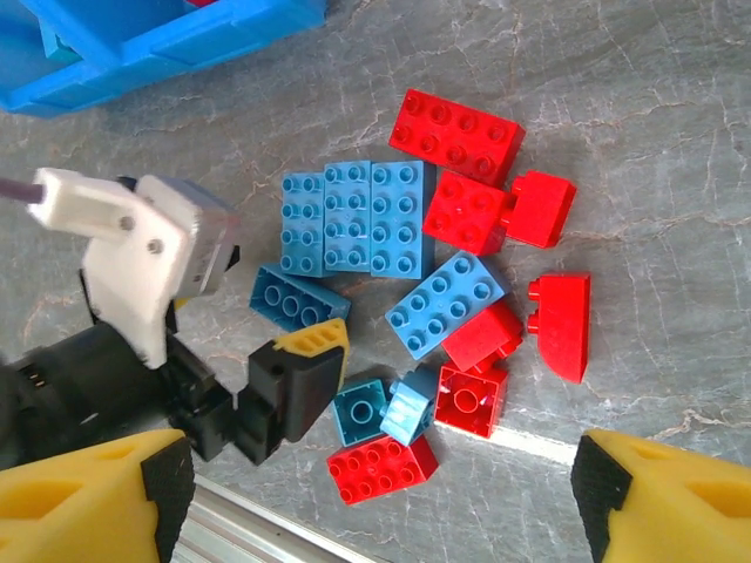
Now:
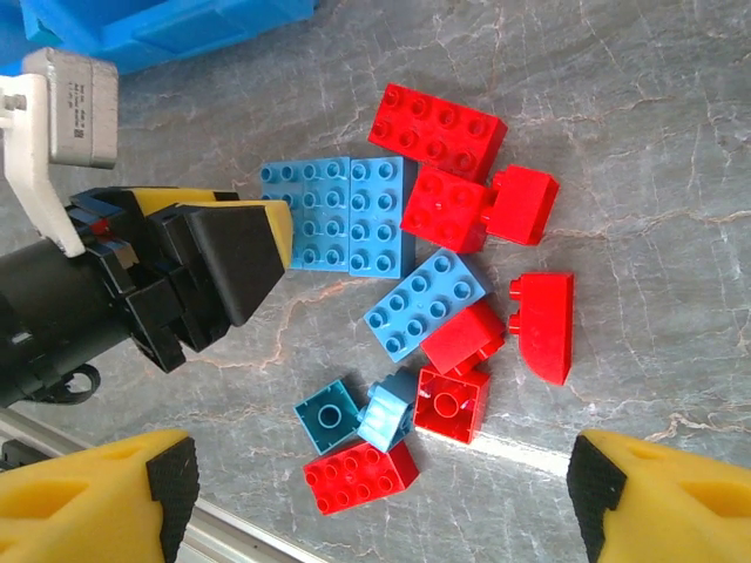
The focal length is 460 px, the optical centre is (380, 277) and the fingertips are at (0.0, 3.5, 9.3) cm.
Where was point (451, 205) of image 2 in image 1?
[471, 210]
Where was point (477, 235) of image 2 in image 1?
[496, 237]
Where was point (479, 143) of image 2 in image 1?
[498, 148]
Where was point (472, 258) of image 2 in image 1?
[491, 259]
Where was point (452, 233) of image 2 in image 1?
[472, 237]
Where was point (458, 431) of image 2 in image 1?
[477, 425]
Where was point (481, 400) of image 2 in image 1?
[500, 396]
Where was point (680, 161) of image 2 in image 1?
[696, 165]
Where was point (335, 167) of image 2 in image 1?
[355, 170]
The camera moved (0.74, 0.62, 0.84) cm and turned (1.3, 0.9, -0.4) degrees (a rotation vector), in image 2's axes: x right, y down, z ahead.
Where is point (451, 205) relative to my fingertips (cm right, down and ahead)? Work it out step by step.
Match in image 1: (471, 210)
Lens distortion: small
Without the rotation = (471, 210) rotated by (-1.3, -0.9, 0.4) degrees = (464, 221)
Disparity in y = 221 − 205 = 16 px
Pixels from centre = 221 − 277 = -56 px
Depth = (focal length × move down − pixels from centre × move ahead) / disparity = (460 × 0.62 − (-56) × 0.84) / 16 = (285.2 − (-47.04)) / 16 = 332.24 / 16 = 20.8 cm
Right of the camera = (x − centre x) × depth / focal length = (451 − 380) × 20.8 / 460 = 3.2 cm
Down from the camera = (y − centre y) × depth / focal length = (205 − 277) × 20.8 / 460 = -3.3 cm
From the fingertips = (right, down, depth) − fingertips = (3.2, -3.3, 20.8) − (0.0, 3.5, 9.3) = (3.2, -6.8, 11.5) cm
Between the fingers? no
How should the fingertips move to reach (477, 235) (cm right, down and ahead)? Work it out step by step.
Match in image 1: (496, 237)
Lens distortion: small, but the shift is too small to rely on once the turn is undone
Depth ≈ 21.9 cm
Right of the camera = (x − centre x) × depth / focal length = (477 − 380) × 21.9 / 460 = 4.6 cm
Down from the camera = (y − centre y) × depth / focal length = (235 − 277) × 21.9 / 460 = -2.0 cm
From the fingertips = (right, down, depth) − fingertips = (4.6, -2.0, 21.9) − (0.0, 3.5, 9.3) = (4.6, -5.5, 12.6) cm
Between the fingers? no
